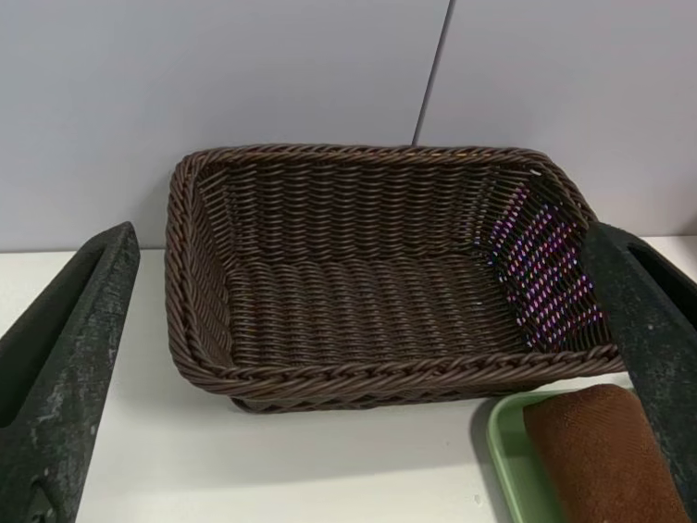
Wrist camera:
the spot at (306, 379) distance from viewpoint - 328 mm
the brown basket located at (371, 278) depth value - 499 mm
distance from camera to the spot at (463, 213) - 508 mm
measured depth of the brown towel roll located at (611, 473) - 361 mm
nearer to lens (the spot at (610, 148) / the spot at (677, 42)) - the spot at (677, 42)
